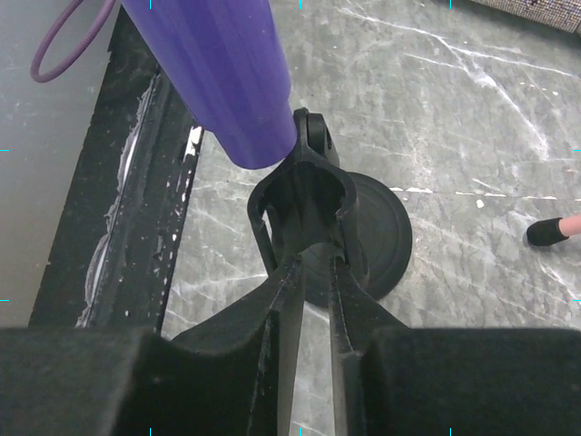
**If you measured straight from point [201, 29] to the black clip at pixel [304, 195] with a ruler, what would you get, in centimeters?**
About 8.0 cm

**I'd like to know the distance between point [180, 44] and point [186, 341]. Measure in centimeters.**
About 6.2 cm

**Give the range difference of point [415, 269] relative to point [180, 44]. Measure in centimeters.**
About 22.1 cm

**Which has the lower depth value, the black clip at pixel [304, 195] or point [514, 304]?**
The black clip at pixel [304, 195]

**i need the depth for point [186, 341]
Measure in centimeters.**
About 7.6 cm

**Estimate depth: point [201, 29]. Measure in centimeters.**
About 8.5 cm

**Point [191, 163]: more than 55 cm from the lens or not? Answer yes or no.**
No

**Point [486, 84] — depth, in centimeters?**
About 34.4 cm

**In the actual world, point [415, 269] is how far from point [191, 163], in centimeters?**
About 22.5 cm

